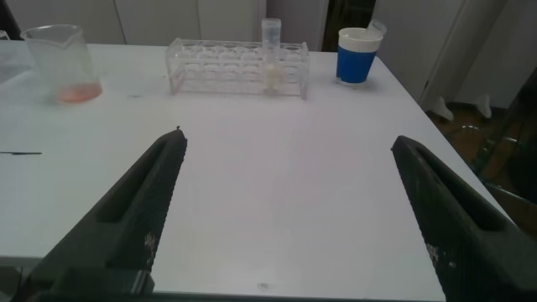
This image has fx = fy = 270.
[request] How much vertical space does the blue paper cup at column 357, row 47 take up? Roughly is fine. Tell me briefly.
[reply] It's 89 mm tall.
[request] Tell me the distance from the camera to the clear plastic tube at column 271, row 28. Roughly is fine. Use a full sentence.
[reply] The camera is 438 mm from the clear plastic tube at column 271, row 28.
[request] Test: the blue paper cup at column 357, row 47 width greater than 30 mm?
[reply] Yes.
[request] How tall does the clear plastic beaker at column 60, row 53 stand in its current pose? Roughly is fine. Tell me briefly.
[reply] It's 100 mm tall.
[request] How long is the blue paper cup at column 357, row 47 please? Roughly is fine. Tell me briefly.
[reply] Roughly 100 mm.
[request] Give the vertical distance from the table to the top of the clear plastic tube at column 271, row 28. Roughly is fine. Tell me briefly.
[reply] It reaches 114 mm.
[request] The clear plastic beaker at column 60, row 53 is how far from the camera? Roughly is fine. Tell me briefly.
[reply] Maybe 398 mm.
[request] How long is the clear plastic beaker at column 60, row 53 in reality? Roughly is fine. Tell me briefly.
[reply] 121 mm.
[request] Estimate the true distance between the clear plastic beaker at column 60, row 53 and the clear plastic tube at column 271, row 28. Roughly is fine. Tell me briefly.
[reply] It comes to 319 mm.
